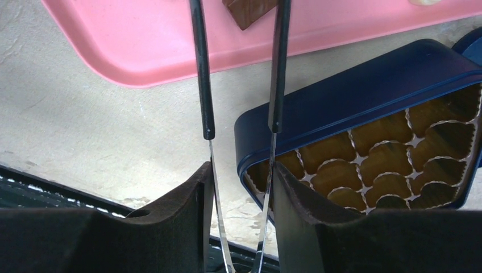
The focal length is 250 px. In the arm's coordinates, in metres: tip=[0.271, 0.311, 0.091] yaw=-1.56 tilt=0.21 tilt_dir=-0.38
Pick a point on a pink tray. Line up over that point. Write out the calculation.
Pink tray: pixel (129, 36)
Spot straight below the gripper: (236, 98)
Gap right in the picture ≈ -0.070 m
Gap up in the picture ≈ 0.055 m
Picture right, in the arm's axes = (cos(yaw), sin(yaw)) = (cos(-1.56), sin(-1.56)) = (0.011, -1.000)
Picture up, in the arm's axes = (-sin(yaw), cos(yaw)) = (1.000, 0.011)
Move = gap right × picture right + gap up × picture up = -0.070 × (0.011, -1.000) + 0.055 × (1.000, 0.011) = (0.054, 0.071) m
Goal = tip + move = (0.271, 0.311) + (0.054, 0.071) = (0.325, 0.382) m
Distance to move = √(0.054² + 0.071²) = 0.089 m
Lined up to begin with (within 0.02 m)? 0.089 ≥ 0.02, so no
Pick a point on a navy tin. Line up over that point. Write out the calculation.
Navy tin: pixel (422, 71)
Spot straight below the gripper: (236, 98)
Gap right in the picture ≈ 0.125 m
Gap up in the picture ≈ 0.037 m
Picture right, in the arm's axes = (cos(yaw), sin(yaw)) = (cos(-1.56), sin(-1.56)) = (0.011, -1.000)
Picture up, in the arm's axes = (-sin(yaw), cos(yaw)) = (1.000, 0.011)
Move = gap right × picture right + gap up × picture up = 0.125 × (0.011, -1.000) + 0.037 × (1.000, 0.011) = (0.038, -0.125) m
Goal = tip + move = (0.271, 0.311) + (0.038, -0.125) = (0.309, 0.186) m
Distance to move = √(0.038² + (-0.125)²) = 0.131 m
Lined up to begin with (within 0.02 m)? 0.131 ≥ 0.02, so no
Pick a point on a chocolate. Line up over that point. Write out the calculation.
Chocolate: pixel (248, 11)
Spot straight below the gripper: (236, 98)
Gap right in the picture ≈ 0.009 m
Gap up in the picture ≈ 0.072 m
Picture right, in the arm's axes = (cos(yaw), sin(yaw)) = (cos(-1.56), sin(-1.56)) = (0.011, -1.000)
Picture up, in the arm's axes = (-sin(yaw), cos(yaw)) = (1.000, 0.011)
Move = gap right × picture right + gap up × picture up = 0.009 × (0.011, -1.000) + 0.072 × (1.000, 0.011) = (0.072, -0.008) m
Goal = tip + move = (0.271, 0.311) + (0.072, -0.008) = (0.343, 0.303) m
Distance to move = √(0.072² + (-0.008)²) = 0.072 m
Lined up to begin with (within 0.02 m)? 0.072 ≥ 0.02, so no
